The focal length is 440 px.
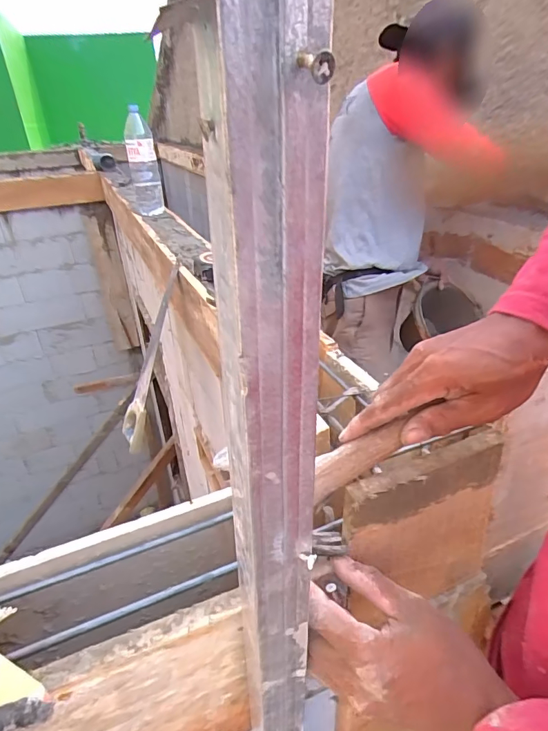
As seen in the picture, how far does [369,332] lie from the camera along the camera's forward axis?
1.167m

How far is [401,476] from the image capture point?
0.345 metres

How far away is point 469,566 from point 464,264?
1.115 metres

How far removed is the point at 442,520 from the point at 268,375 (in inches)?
11.47

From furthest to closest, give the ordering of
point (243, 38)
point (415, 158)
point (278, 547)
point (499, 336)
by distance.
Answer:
point (415, 158)
point (499, 336)
point (278, 547)
point (243, 38)

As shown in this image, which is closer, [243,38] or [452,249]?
[243,38]

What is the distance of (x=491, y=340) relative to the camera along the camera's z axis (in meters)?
0.310

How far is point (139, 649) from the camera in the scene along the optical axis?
298 millimetres

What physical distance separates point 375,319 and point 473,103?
2.613 feet

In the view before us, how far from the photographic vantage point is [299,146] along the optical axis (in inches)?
5.35

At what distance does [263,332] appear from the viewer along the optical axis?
164 millimetres

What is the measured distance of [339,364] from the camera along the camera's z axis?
0.626 m

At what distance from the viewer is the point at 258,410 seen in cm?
18.1

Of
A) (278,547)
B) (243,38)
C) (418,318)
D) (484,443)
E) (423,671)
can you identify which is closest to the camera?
(243,38)

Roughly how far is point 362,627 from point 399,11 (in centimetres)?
185.6

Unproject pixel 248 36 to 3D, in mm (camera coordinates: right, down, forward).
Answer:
(-7, -87, 117)

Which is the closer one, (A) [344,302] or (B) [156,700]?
(B) [156,700]

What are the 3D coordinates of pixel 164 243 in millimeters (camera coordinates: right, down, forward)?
(-297, -331, 1194)

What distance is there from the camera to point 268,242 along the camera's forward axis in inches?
5.78

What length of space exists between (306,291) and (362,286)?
1.017m

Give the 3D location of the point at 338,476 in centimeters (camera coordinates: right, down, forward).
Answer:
(4.9, 8.4, 33.4)

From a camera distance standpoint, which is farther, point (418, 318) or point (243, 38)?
point (418, 318)

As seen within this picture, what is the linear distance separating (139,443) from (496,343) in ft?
3.284
